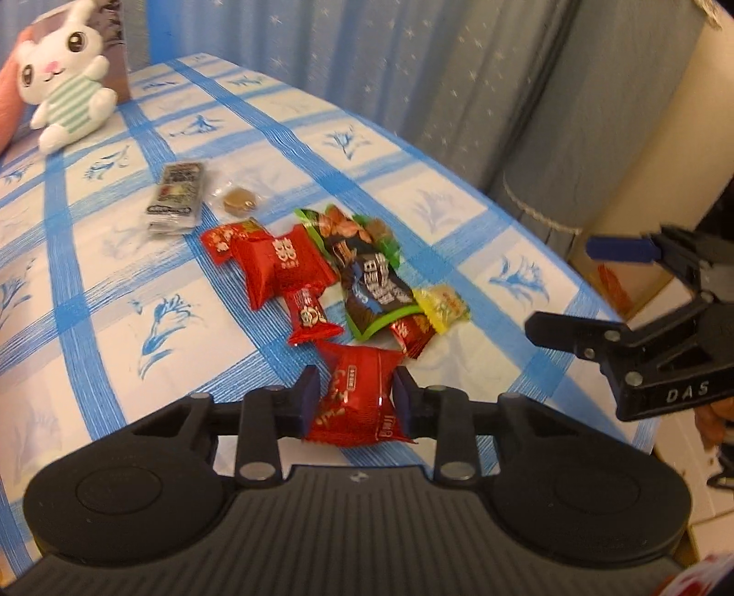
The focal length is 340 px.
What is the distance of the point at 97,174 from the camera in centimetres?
25.3

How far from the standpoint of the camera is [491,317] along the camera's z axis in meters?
0.226

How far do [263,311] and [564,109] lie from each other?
1054 millimetres

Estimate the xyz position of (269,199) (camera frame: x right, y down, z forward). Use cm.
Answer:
(-7.1, -7.4, 26.5)

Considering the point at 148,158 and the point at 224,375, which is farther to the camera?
the point at 148,158

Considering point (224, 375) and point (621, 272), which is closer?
point (224, 375)

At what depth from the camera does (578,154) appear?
82.5 centimetres

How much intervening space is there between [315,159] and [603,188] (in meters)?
1.027

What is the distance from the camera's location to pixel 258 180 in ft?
0.908

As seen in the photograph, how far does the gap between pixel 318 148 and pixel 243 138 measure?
80mm

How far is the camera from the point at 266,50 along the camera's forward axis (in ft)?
1.917

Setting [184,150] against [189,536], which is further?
[184,150]

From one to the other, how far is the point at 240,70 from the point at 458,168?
0.915m

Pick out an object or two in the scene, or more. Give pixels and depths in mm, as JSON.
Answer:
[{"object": "small round candy", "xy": [238, 201], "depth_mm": 246}, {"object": "dark flat bar", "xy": [177, 195], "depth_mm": 226}, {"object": "large red packet", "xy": [285, 270], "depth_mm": 194}, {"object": "red snack packet", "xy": [354, 394], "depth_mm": 139}]

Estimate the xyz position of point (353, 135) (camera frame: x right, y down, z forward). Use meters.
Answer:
(-0.004, -0.170, 0.347)

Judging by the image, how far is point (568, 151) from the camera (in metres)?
0.840

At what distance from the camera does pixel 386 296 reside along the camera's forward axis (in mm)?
201

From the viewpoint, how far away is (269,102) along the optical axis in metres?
0.372
